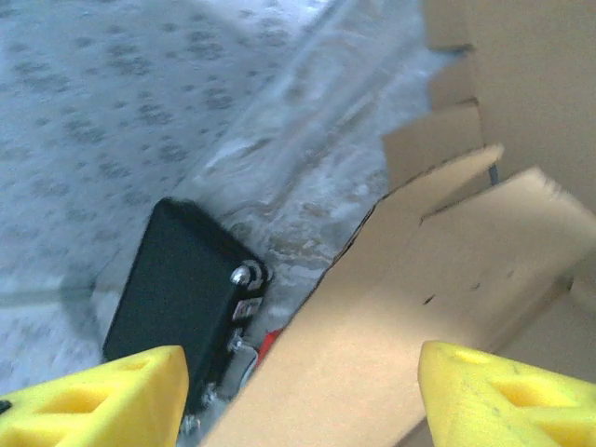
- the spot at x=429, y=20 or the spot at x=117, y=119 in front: spot at x=429, y=20
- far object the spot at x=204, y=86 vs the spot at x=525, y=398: spot at x=204, y=86
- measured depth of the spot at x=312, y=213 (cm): 44.3
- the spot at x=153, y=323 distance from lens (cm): 51.2
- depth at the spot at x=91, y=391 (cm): 7.2
